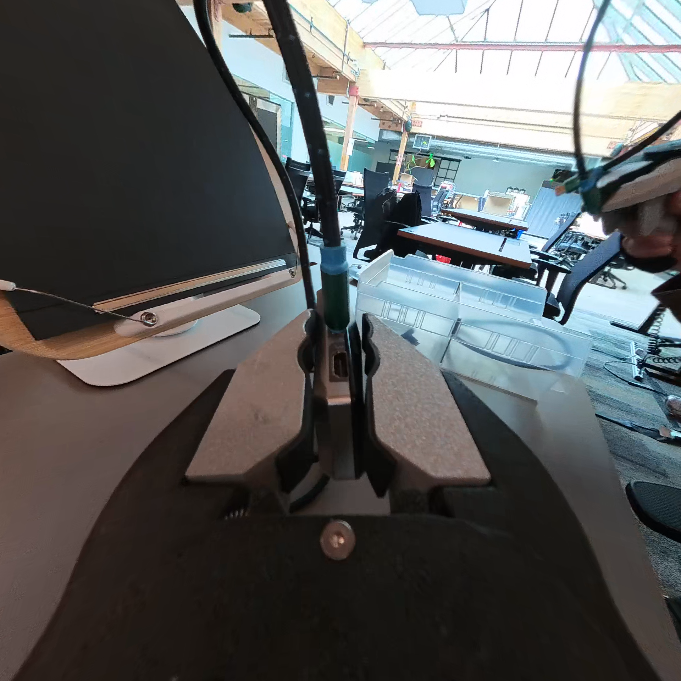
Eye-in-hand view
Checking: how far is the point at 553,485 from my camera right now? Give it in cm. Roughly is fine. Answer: Approximately 6 centimeters.
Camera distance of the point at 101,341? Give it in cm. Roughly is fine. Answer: Approximately 21 centimeters.
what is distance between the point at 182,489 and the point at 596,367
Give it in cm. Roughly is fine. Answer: Approximately 301 centimeters.
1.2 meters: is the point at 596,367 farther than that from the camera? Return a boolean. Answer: True
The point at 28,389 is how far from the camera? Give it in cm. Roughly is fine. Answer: Approximately 26 centimeters.
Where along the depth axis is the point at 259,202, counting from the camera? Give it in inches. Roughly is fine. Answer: Approximately 14 inches.
